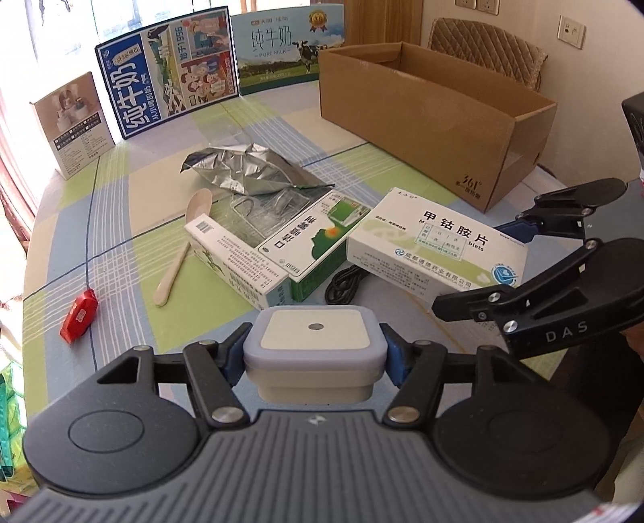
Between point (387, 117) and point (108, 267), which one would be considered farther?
point (387, 117)

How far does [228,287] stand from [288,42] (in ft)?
1.881

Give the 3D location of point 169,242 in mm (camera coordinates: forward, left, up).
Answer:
(310, 165, 16)

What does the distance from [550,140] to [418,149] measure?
722mm

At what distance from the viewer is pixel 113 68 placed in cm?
38.4

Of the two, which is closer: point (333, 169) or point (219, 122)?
point (333, 169)

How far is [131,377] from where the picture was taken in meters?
0.079

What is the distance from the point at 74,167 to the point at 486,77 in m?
0.767

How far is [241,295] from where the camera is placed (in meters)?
0.261

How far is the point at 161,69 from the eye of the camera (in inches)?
17.66

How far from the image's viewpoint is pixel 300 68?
605mm

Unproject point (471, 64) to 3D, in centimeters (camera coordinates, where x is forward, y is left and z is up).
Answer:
(38.5, -26.3, 32.7)

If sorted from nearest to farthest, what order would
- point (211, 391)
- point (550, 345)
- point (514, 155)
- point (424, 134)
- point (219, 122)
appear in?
point (211, 391) → point (550, 345) → point (514, 155) → point (424, 134) → point (219, 122)

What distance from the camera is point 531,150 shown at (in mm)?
311

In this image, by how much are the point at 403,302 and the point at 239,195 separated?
0.231m

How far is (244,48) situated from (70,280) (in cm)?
54.9

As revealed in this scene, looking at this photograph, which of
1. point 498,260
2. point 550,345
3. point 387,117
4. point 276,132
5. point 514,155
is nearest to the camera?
point 550,345

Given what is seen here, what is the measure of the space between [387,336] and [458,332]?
141 mm

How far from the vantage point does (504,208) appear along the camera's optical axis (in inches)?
12.93

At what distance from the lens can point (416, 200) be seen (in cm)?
22.0

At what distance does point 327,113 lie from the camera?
1.552 ft

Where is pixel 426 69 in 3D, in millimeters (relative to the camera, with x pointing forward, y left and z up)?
(467, -210, 358)

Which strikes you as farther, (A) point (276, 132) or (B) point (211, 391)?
(A) point (276, 132)
